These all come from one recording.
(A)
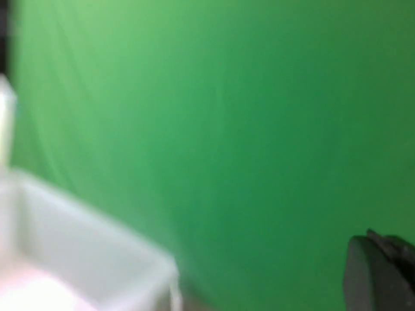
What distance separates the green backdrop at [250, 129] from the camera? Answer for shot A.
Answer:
About 556 mm.
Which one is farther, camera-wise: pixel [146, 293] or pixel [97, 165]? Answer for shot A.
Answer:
Pixel [97, 165].
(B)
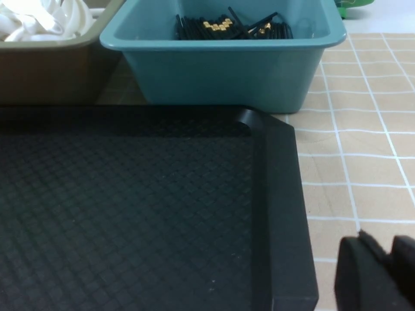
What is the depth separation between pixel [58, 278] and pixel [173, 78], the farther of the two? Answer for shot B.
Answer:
About 126 mm.
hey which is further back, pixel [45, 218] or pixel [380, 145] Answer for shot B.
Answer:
Pixel [380, 145].
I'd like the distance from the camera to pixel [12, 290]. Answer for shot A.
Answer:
About 738 mm.
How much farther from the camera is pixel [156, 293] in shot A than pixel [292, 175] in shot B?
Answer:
311 mm.
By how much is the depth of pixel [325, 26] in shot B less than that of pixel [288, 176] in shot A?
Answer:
156 mm.
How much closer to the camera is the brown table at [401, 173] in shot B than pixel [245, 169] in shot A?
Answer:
234 mm.
